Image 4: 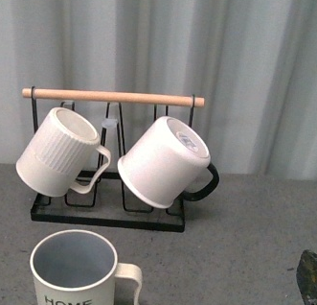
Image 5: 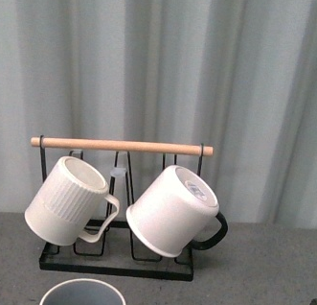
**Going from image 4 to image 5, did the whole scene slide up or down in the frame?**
down

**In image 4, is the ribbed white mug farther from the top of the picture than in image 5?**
no

